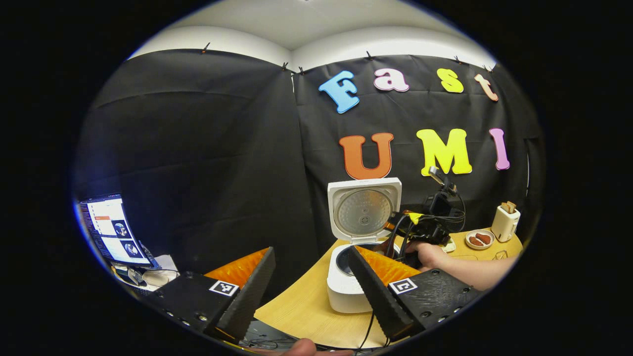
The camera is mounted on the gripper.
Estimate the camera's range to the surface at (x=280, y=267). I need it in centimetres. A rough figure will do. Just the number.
80
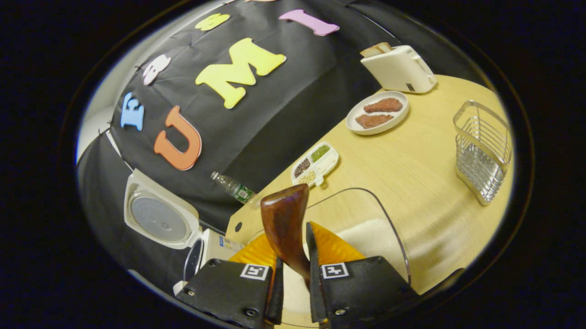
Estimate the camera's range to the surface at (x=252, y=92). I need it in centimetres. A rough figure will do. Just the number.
52
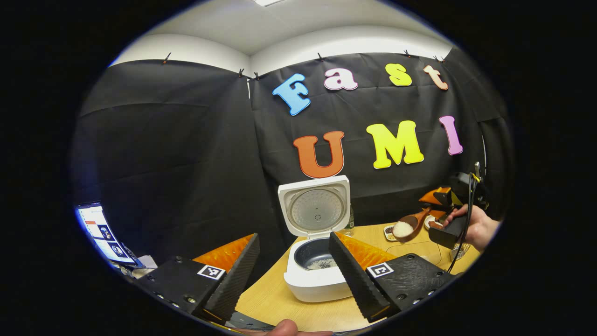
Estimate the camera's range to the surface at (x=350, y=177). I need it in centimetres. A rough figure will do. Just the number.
80
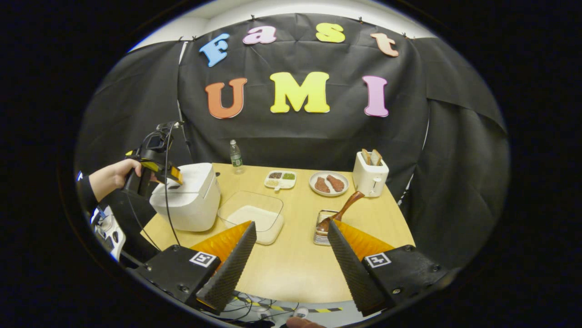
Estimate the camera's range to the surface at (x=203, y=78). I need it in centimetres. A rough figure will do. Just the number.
68
